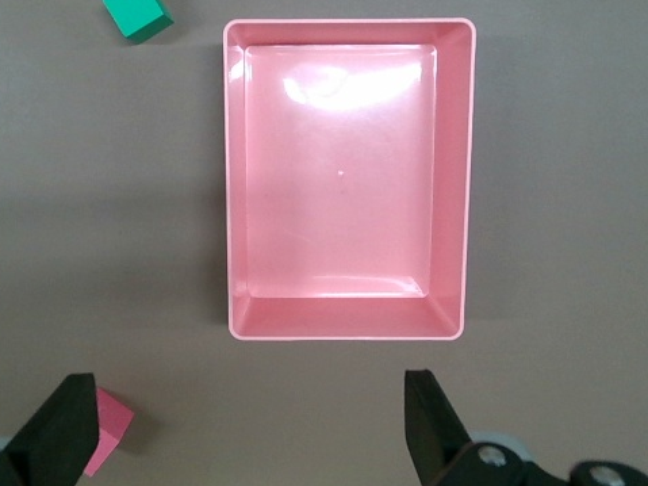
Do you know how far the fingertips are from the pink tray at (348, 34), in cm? 44.4 cm
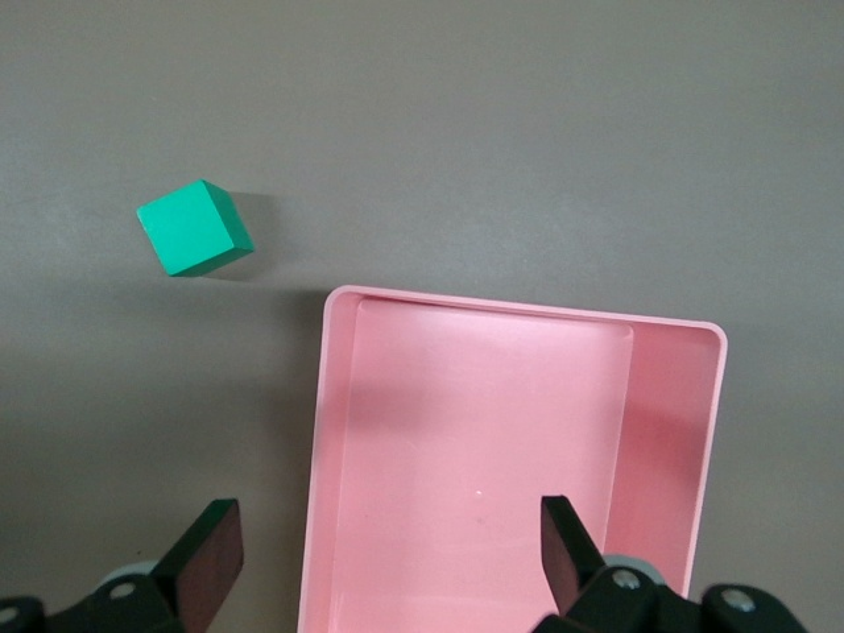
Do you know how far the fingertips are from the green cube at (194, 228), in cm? 25.0 cm
